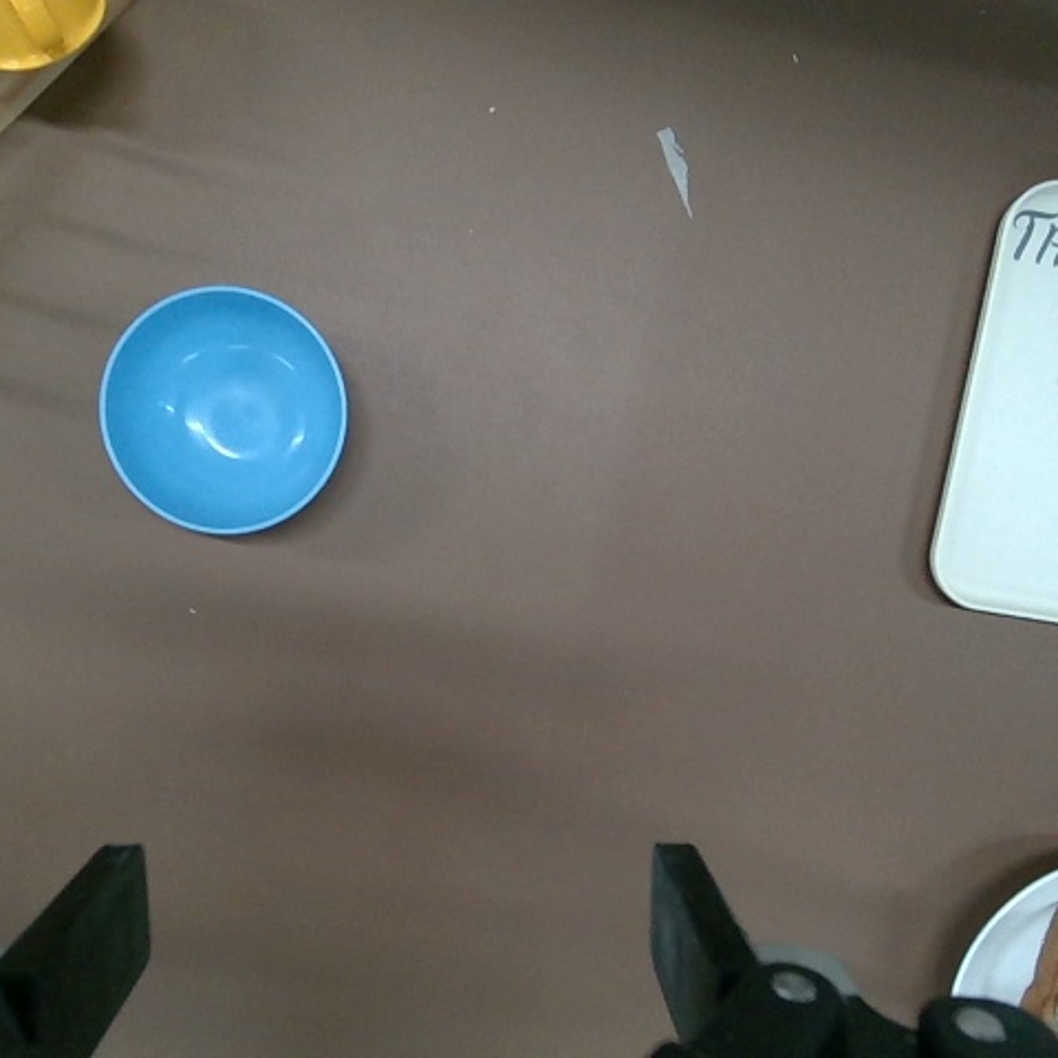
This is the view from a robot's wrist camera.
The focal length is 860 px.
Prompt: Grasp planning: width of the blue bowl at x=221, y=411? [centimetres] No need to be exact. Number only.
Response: 13

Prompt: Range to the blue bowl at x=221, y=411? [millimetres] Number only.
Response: 501

